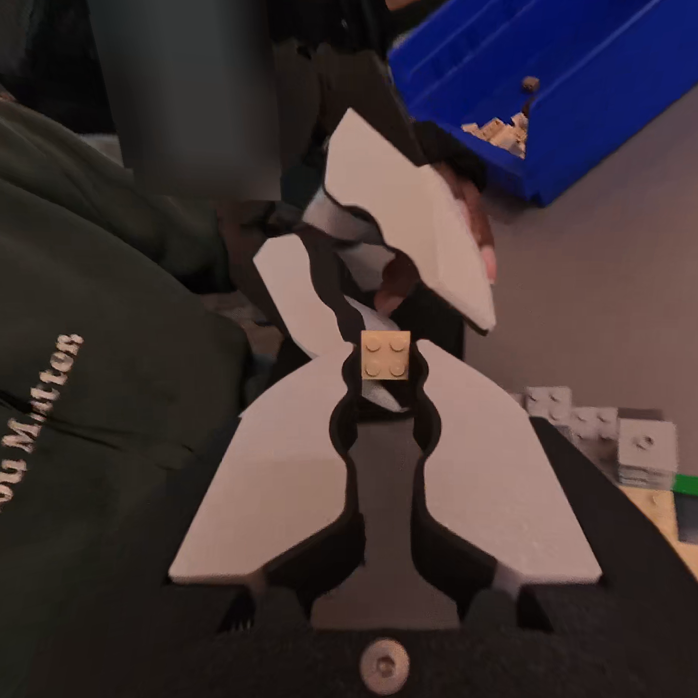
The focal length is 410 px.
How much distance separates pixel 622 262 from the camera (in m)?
0.29

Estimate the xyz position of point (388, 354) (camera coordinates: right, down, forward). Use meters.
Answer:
(0.014, 0.002, 0.135)

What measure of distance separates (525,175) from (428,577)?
1.068 feet

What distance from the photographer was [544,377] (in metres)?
0.28

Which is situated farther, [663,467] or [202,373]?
[202,373]

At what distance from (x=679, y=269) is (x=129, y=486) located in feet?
1.37

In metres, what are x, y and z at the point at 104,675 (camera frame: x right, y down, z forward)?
(-0.030, 0.041, 0.052)

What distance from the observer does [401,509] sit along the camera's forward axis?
284 millimetres

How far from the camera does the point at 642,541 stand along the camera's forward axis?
0.203 feet

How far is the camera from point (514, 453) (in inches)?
3.19

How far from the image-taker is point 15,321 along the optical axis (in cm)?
31.2

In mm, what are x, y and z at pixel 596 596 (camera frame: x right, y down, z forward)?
(36, 36, 55)

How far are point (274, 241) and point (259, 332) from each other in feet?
1.13

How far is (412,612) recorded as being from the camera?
0.808 feet

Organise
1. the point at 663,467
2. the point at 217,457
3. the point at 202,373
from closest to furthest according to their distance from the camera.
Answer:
the point at 217,457 → the point at 663,467 → the point at 202,373

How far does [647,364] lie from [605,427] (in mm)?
127

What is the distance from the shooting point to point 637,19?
27.0cm

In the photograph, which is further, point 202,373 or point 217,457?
point 202,373

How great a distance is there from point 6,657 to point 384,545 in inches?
8.96

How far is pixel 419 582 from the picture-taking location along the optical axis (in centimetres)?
25.3

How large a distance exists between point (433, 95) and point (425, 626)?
0.49 meters

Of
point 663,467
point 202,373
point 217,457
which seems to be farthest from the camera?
point 202,373
